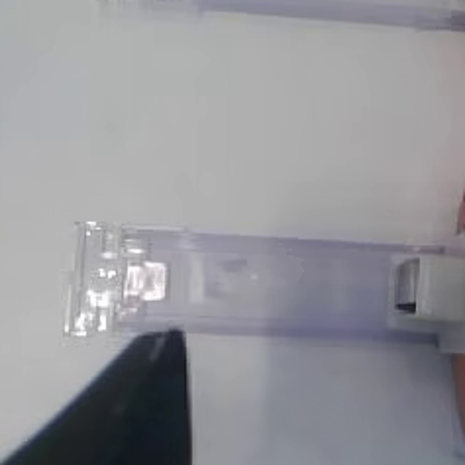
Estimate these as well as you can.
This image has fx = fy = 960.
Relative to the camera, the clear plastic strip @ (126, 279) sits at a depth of 31.9cm.
